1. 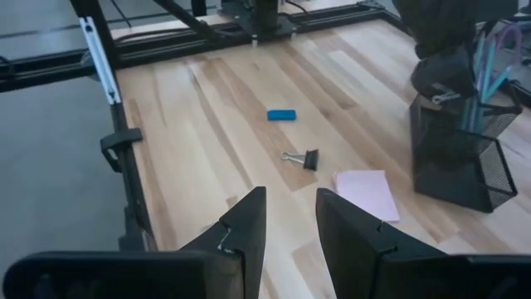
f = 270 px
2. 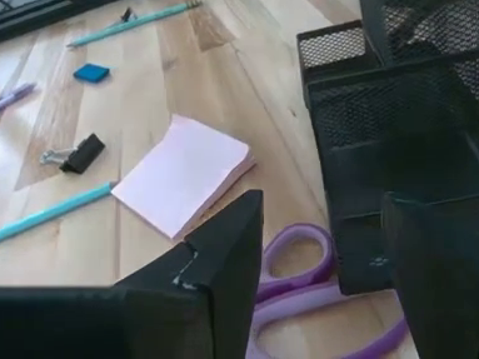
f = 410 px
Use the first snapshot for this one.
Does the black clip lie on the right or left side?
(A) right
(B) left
B
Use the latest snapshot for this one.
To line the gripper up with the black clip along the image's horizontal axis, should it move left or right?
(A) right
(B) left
B
